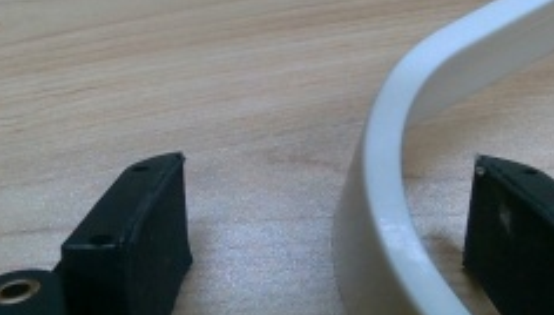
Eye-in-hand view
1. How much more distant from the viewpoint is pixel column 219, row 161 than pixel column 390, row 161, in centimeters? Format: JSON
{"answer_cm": 4.5}
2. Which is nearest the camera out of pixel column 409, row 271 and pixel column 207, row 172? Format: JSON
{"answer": "pixel column 409, row 271"}
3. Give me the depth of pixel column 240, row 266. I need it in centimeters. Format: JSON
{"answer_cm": 10.6}
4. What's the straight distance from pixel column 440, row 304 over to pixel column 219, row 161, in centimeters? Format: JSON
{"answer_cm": 6.8}
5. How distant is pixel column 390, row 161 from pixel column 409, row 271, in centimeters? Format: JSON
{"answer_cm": 1.7}
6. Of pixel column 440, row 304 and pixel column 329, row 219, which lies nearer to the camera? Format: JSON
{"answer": "pixel column 440, row 304"}
